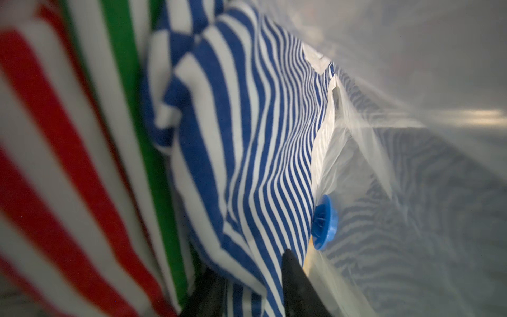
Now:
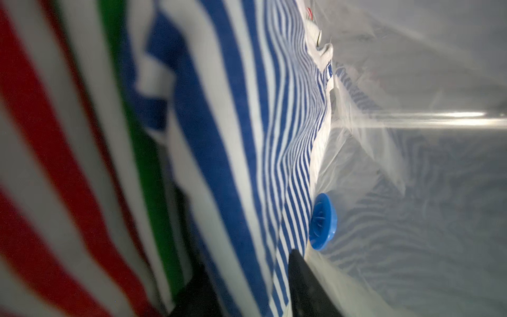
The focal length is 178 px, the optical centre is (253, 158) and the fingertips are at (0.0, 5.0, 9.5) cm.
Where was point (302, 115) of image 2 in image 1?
[290, 123]
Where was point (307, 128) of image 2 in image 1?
[300, 131]
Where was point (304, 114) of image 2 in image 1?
[292, 122]
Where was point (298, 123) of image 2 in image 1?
[286, 131]
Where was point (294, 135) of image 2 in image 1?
[283, 141]
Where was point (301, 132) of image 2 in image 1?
[292, 136]
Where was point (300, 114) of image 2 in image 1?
[287, 123]
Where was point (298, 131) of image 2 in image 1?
[288, 137]
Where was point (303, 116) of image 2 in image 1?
[292, 123]
